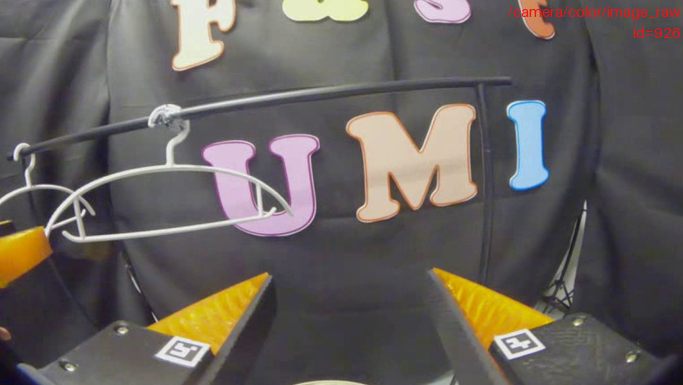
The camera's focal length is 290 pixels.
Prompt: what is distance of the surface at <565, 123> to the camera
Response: around 72.3 centimeters

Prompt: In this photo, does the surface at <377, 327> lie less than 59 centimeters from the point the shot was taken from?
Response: no

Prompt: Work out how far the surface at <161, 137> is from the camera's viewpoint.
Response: around 65.7 centimeters

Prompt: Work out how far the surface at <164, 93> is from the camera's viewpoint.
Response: around 63.9 centimeters

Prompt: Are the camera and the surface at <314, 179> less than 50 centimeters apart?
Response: no

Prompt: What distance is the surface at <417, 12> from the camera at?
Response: around 63.7 centimeters

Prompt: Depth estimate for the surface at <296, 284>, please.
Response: around 78.4 centimeters

